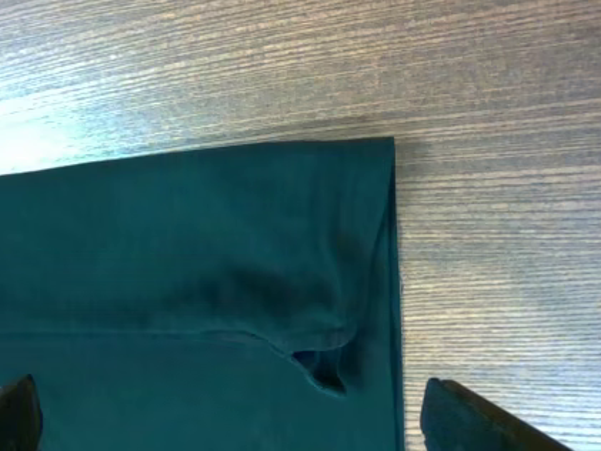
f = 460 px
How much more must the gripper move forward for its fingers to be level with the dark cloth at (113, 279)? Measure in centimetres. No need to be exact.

16 centimetres.

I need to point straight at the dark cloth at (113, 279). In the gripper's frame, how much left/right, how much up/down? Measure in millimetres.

74 millimetres to the left, 64 millimetres down.

